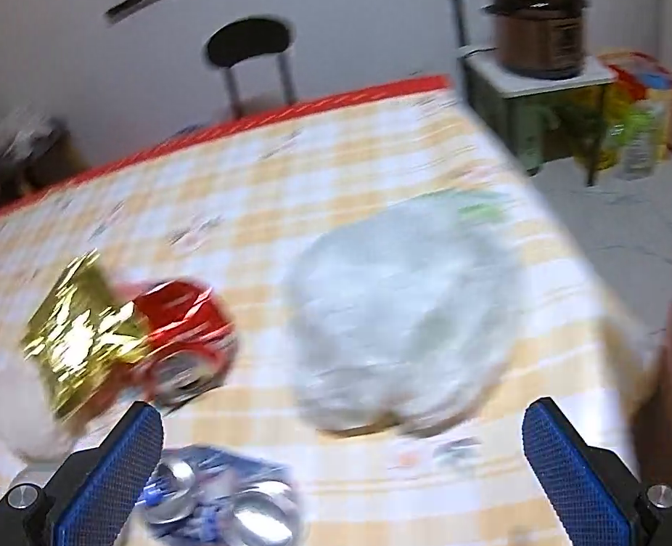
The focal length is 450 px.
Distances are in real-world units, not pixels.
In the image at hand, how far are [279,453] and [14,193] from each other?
142.1cm

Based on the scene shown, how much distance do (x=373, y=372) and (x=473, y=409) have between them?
72mm

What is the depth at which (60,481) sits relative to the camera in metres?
0.071

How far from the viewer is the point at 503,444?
241 mm

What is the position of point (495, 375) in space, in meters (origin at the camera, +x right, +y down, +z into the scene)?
(0.101, 0.065, 0.267)

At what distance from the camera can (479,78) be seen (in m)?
1.263

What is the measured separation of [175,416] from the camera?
13.23 inches

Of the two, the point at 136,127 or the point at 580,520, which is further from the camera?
the point at 136,127

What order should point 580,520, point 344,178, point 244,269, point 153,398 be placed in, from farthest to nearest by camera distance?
point 344,178
point 244,269
point 153,398
point 580,520

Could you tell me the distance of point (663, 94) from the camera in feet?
3.745

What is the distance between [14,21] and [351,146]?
1393 millimetres

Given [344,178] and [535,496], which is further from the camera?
[344,178]

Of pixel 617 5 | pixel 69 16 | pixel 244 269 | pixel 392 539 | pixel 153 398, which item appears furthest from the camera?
pixel 617 5

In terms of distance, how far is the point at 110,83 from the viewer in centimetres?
127.2

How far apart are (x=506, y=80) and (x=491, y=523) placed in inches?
46.34

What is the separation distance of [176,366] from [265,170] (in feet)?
0.964

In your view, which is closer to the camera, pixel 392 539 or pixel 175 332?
pixel 392 539

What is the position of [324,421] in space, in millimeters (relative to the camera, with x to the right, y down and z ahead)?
(-8, 97, 283)

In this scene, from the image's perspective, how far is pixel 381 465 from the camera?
10.60 inches

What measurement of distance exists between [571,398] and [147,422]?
0.750 ft

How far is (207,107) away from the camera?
1403 mm

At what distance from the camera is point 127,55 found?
1.216 meters

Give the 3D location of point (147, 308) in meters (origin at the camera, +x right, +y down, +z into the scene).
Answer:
(-0.160, 0.030, 0.355)
